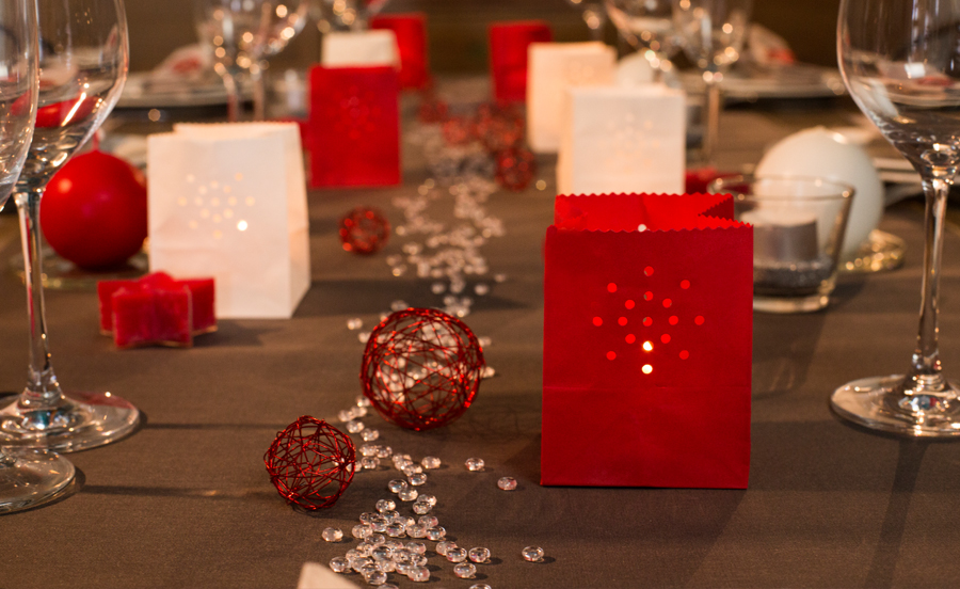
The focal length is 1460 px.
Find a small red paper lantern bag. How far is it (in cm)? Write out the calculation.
Pixel: (648, 341)
Opposite edges: (645, 484), (648, 194)
Apparent size = √((648 − 645)² + (484 − 194)²) = 290 px
Actual size ≈ 11.2 cm
Distance from the camera = focal length × actual size ÷ apparent size = 1460 × 11.2 ÷ 290 = 56.4 cm
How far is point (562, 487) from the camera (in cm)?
56.8
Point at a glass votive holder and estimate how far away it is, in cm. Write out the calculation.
Pixel: (790, 237)
Opposite edges: (778, 176), (808, 311)
Apparent size = √((808 − 778)² + (311 − 176)²) = 138 px
Actual size ≈ 7.0 cm
Distance from the camera = focal length × actual size ÷ apparent size = 1460 × 7.0 ÷ 138 = 74.1 cm
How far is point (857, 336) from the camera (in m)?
0.714
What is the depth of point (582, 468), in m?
0.567
